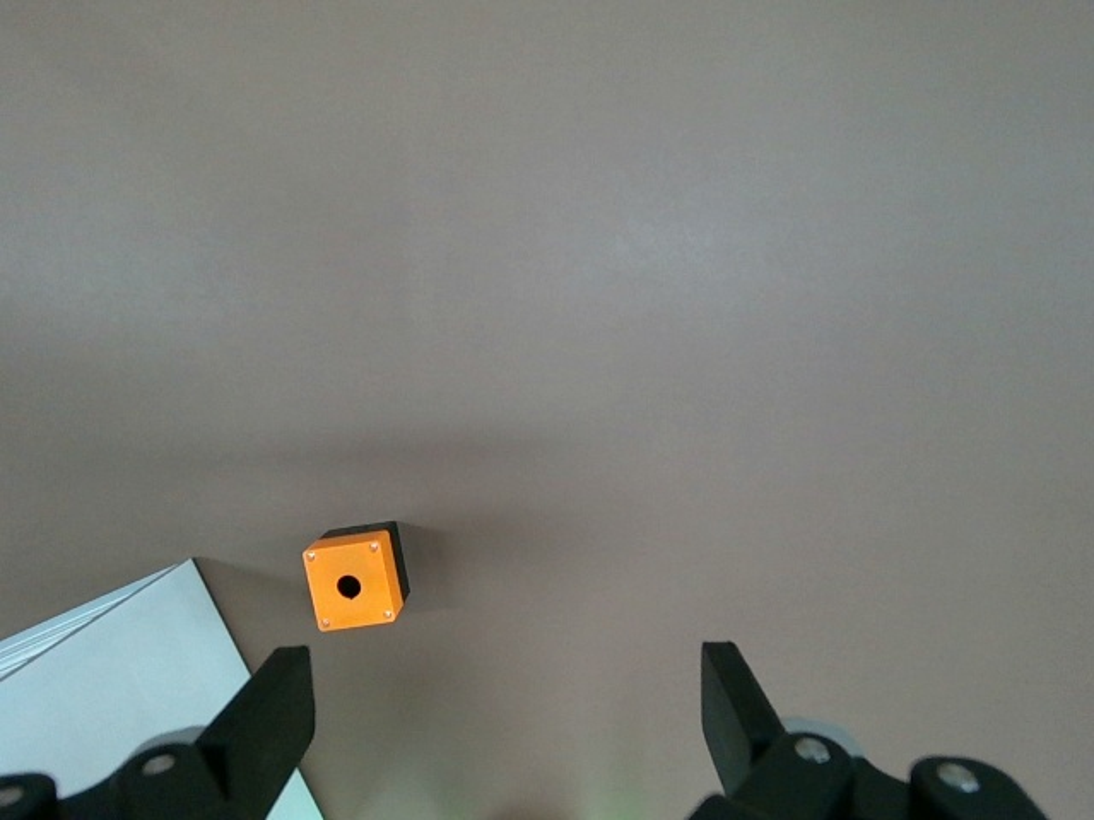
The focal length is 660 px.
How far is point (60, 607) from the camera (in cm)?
66.5
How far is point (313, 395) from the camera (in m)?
0.63
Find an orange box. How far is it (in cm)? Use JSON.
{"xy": [354, 568], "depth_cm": 59.1}
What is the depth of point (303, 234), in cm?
61.2
